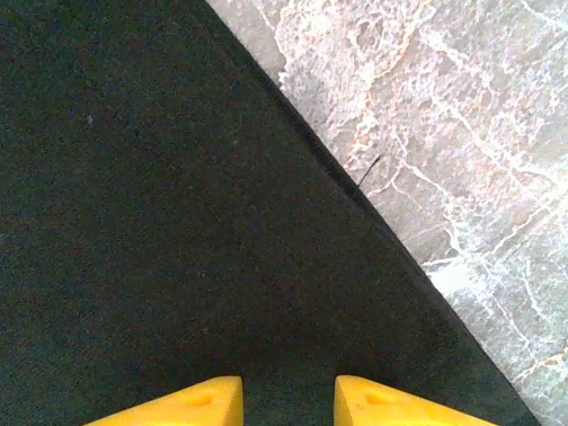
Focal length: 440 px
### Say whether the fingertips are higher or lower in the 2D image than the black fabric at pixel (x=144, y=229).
lower

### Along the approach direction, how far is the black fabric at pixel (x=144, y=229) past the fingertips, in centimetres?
around 1.3 centimetres

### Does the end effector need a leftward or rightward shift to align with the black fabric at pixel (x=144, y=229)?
left

